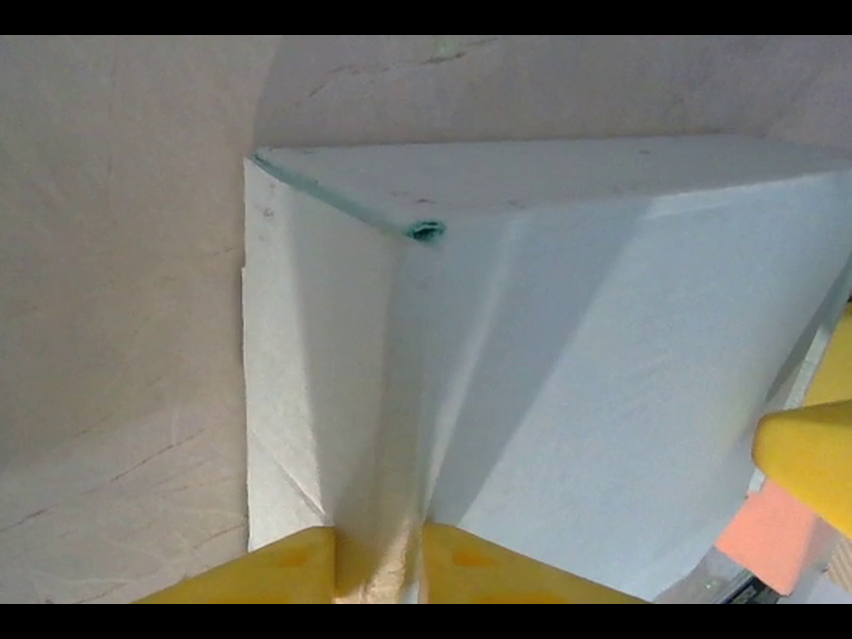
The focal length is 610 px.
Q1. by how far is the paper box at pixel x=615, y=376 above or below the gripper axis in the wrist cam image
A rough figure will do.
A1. Up: 2 cm

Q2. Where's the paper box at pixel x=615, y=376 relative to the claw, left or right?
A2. Right

